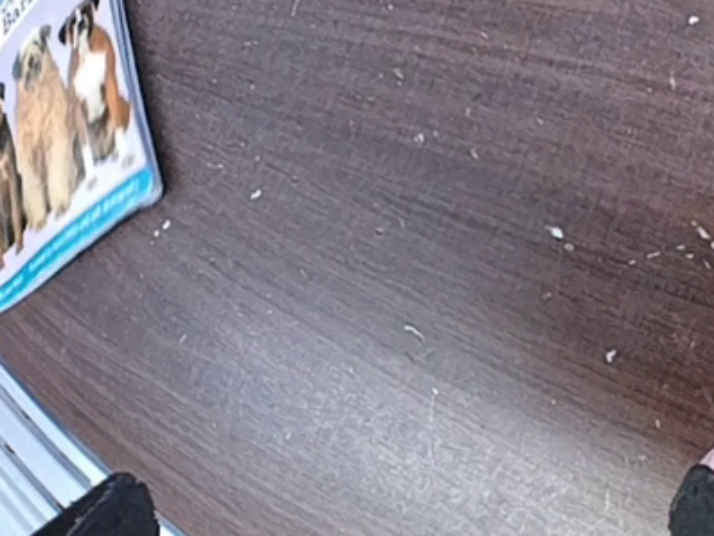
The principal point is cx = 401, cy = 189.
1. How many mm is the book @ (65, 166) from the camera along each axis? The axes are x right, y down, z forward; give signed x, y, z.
-171, -11, 279
